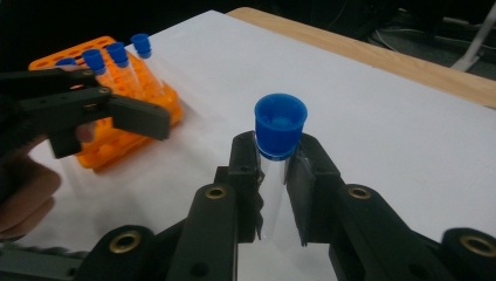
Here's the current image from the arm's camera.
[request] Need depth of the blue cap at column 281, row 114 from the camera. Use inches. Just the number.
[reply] 3.2
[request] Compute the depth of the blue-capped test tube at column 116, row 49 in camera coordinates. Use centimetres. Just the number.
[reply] 23.1
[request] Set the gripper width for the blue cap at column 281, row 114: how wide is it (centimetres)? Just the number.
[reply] 1.4
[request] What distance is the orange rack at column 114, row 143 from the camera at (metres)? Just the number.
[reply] 0.274
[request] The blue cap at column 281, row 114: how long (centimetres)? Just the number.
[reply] 2.1
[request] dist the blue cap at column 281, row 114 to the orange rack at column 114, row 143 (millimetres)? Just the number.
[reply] 249
